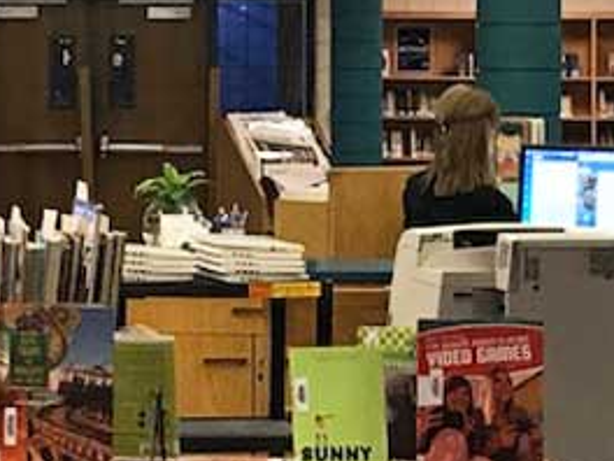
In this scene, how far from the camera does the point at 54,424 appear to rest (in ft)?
12.6

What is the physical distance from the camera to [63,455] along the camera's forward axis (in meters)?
3.84

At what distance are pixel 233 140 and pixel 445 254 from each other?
10440 mm

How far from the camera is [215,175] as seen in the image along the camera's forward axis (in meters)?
17.0

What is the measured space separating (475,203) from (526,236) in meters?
2.07

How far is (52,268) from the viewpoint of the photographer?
5.48 m

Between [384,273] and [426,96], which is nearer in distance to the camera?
[384,273]

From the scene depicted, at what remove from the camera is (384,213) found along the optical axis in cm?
975

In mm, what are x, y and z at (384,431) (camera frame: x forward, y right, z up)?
(3904, 134, -347)

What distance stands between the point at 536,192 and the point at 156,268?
4.72 ft

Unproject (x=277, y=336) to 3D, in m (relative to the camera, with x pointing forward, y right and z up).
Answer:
(8.45, -0.11, -0.40)

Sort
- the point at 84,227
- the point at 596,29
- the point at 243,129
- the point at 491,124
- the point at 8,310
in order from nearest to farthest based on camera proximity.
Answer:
the point at 8,310
the point at 84,227
the point at 491,124
the point at 243,129
the point at 596,29

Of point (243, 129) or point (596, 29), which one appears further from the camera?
point (596, 29)

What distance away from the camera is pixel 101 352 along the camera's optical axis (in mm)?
3831

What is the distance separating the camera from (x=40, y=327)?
3813mm

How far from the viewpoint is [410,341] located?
4.04 meters

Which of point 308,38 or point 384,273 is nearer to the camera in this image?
point 384,273

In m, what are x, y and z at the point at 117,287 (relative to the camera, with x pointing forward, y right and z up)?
(5.72, -0.48, -0.15)

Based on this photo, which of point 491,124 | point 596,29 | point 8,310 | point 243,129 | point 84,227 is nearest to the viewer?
point 8,310

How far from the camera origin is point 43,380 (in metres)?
3.82

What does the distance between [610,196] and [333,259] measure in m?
1.70

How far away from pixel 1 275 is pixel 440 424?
1.83m

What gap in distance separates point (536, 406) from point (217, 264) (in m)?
4.57
